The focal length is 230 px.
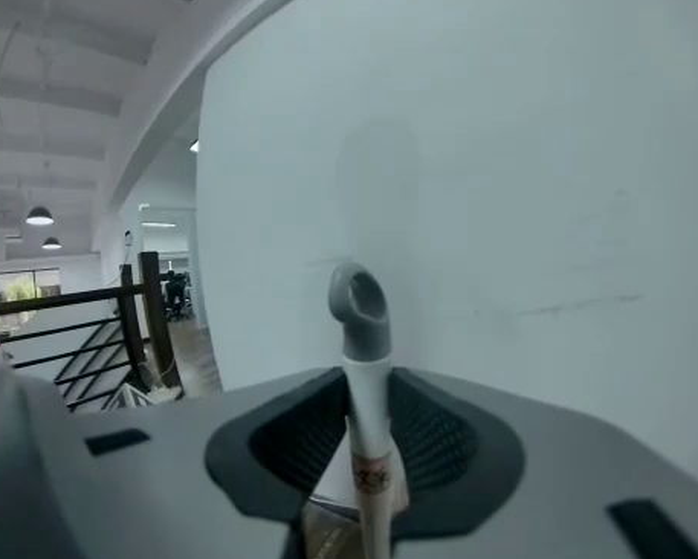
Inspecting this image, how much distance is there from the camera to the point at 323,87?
512 millimetres

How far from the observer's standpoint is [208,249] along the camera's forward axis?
2.945 feet

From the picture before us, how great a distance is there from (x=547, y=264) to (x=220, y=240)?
3.308ft

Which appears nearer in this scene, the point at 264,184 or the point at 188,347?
the point at 264,184

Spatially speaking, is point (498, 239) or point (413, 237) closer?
point (498, 239)

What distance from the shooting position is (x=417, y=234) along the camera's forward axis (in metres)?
0.470

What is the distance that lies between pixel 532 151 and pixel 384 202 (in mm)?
330

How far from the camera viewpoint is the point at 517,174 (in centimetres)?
34.9

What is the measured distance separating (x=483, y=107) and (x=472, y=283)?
1.218ft

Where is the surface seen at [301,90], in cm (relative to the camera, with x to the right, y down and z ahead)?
(-15.3, -54.9, 54.7)

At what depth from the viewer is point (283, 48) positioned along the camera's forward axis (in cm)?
55.5

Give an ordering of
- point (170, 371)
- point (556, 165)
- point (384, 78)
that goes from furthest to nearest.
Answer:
1. point (170, 371)
2. point (384, 78)
3. point (556, 165)

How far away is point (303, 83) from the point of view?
54.0 cm

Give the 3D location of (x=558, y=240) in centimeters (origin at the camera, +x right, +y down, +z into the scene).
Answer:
(39.5, -6.3, 33.3)

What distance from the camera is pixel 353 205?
53.0 cm

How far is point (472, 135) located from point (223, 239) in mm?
868

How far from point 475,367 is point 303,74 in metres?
0.915

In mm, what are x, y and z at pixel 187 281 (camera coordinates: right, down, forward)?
(-4231, 150, 5491)

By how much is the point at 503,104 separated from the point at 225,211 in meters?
0.914

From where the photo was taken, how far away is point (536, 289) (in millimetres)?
369

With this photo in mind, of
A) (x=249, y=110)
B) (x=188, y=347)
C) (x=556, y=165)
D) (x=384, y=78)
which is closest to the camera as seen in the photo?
(x=556, y=165)

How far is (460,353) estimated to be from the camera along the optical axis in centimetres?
46.1
